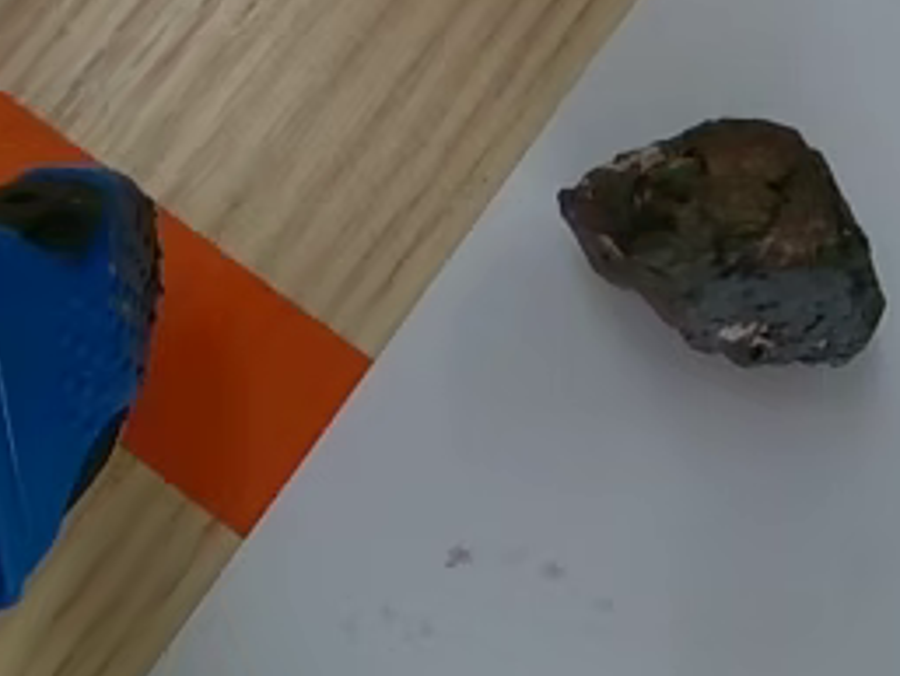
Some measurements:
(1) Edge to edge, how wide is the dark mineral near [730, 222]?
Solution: Probably around 1.9 centimetres.
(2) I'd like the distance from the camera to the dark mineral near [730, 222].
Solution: Looks like 11.1 centimetres.
